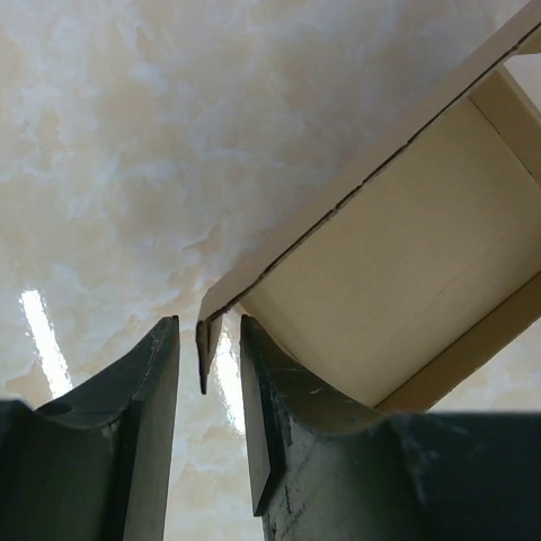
Query: How far should the hand move laterally to line up with the cardboard at [484, 211] in cm?
Result: 17.9 centimetres to the right.
Query: how far do I still have to push forward to be even with the cardboard at [484, 211]
Measure in cm.
Result: 13.2 centimetres.
